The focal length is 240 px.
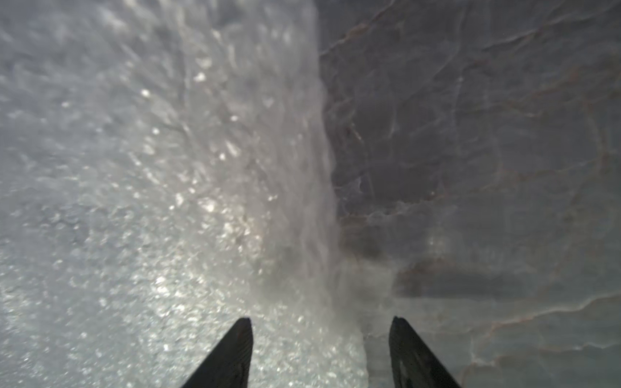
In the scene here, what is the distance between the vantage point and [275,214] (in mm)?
106

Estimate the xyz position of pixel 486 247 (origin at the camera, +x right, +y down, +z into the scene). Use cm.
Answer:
(6.8, 1.9, 9.1)

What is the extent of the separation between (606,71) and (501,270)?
0.067m

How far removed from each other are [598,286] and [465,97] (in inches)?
3.36

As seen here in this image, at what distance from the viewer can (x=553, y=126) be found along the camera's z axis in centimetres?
7.3

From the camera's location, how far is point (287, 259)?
0.114 meters

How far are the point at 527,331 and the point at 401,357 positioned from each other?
6.3 cm

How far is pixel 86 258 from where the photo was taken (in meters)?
0.144

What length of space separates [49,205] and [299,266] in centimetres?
13.7

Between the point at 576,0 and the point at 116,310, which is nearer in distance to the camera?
the point at 576,0

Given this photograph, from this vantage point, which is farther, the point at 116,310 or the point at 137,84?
the point at 116,310

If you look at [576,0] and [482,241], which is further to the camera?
[482,241]

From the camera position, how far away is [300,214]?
10.4 cm

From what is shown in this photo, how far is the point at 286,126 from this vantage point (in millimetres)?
92

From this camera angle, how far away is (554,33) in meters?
0.066

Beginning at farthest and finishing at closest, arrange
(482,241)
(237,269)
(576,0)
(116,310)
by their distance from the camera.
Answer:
(116,310)
(237,269)
(482,241)
(576,0)

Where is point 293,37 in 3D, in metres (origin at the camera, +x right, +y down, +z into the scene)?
(-0.006, -0.048, 0.081)

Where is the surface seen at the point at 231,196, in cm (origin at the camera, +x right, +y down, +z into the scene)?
(-3.4, 0.1, 10.8)

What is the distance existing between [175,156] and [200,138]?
0.051 feet

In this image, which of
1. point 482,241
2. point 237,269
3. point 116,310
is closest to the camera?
point 482,241

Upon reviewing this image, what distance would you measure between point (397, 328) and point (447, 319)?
36mm

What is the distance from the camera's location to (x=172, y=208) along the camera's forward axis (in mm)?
118

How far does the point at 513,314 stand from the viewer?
0.324 feet
